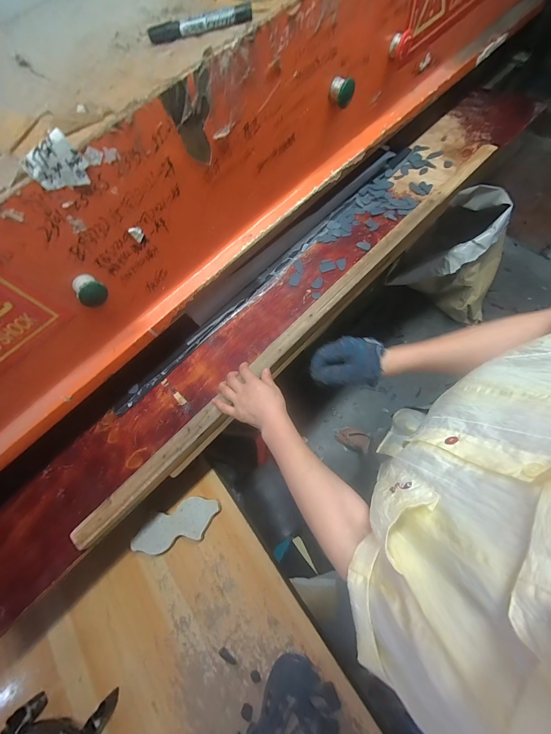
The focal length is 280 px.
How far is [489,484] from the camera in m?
0.20

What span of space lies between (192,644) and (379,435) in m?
0.99

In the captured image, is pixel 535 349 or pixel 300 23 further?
pixel 300 23

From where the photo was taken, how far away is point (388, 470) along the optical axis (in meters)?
0.34

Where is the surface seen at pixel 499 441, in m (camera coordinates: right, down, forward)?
(0.176, 0.059, 0.221)

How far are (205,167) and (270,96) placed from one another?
0.14m

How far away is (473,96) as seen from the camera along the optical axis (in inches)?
28.12

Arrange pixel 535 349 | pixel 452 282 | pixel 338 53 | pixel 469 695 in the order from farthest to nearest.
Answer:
pixel 452 282
pixel 338 53
pixel 535 349
pixel 469 695

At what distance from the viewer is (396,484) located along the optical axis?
288 millimetres

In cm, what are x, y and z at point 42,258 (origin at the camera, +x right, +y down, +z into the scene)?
(-26.8, -12.5, 32.4)

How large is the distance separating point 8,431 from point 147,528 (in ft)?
1.08

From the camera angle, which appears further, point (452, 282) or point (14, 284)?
point (452, 282)

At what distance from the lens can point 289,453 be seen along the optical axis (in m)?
0.39

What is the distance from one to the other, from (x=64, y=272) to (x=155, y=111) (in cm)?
21.4

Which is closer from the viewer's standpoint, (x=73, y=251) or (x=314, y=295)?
(x=73, y=251)

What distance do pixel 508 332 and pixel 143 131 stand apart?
0.50m

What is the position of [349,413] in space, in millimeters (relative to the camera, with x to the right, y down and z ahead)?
(358, 222, 1358)

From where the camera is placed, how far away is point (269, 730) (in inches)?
18.57

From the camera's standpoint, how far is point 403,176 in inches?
26.18

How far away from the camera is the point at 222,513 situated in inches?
23.74

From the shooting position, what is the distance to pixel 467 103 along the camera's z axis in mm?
712

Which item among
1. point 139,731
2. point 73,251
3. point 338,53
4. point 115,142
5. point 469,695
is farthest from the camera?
point 139,731

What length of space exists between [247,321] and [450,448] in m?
0.43
